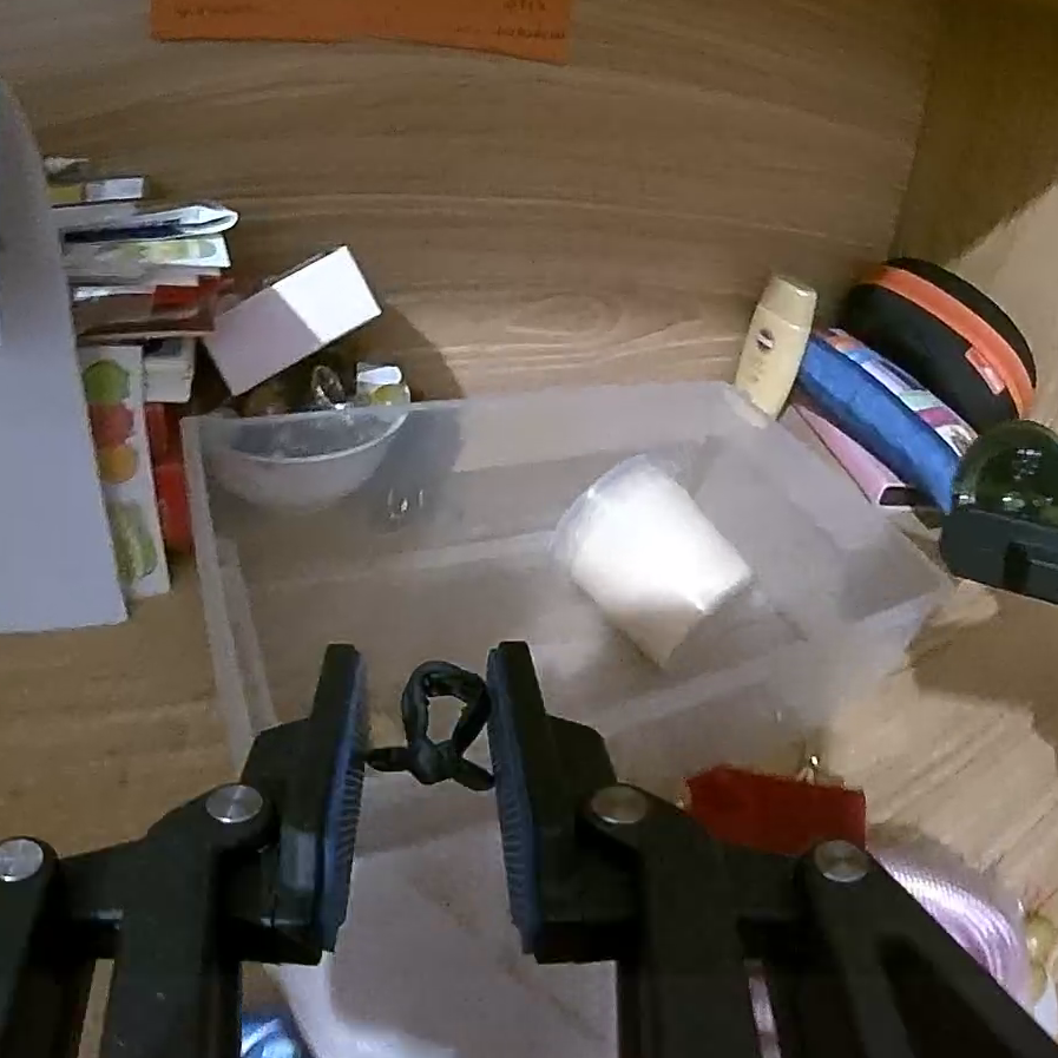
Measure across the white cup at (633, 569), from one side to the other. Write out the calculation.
Actual size ≈ 5.4 cm
Opposite edges: (596, 606), (699, 508)
Size in pixels = √((699 − 596)² + (606 − 508)²) = 142 px
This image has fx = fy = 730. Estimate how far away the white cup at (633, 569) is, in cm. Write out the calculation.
Distance = focal length × actual size / size in pixels = 730 × 5.4 / 142 = 27.8 cm
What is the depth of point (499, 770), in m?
0.097
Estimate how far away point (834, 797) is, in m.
0.192
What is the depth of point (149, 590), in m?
0.284
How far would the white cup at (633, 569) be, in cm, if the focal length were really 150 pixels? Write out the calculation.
Distance = focal length × actual size / size in pixels = 150 × 5.4 / 142 = 5.7 cm
